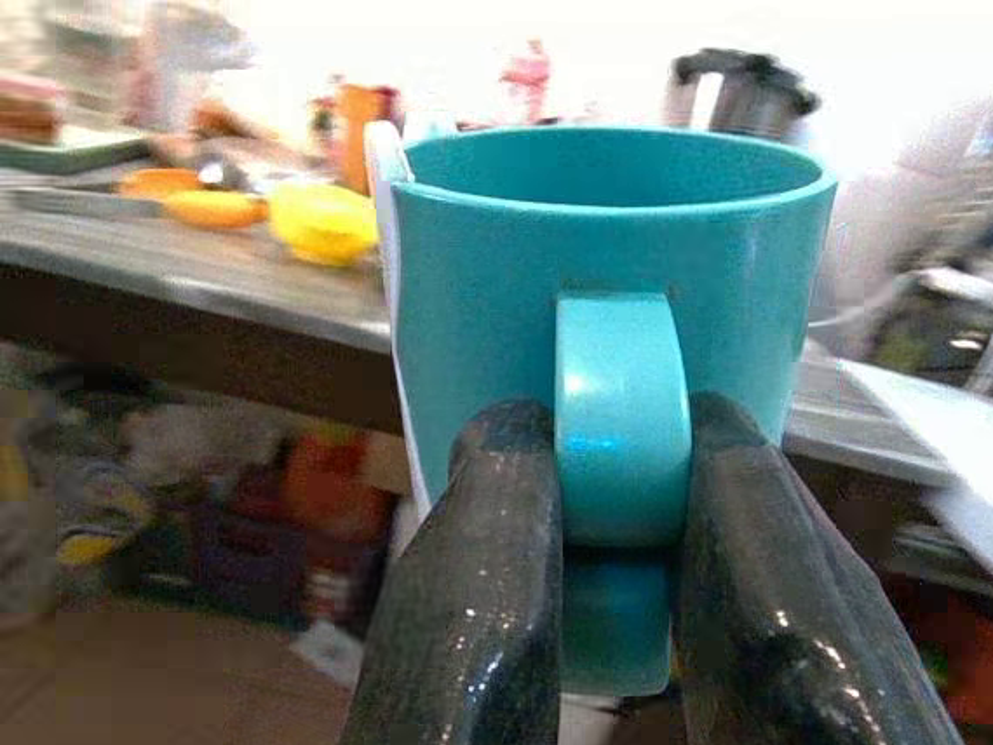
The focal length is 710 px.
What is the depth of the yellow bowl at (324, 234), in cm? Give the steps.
True size ~ 6.8 cm
Edge pixels: (324, 185), (324, 263)
Apparent size = 263 - 185 = 78 px
Distance = focal length * true size / apparent size = 710 * 6.8 / 78 = 61.9 cm
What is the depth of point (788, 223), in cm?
9.7
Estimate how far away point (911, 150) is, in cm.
104.5
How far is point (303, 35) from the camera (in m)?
1.046
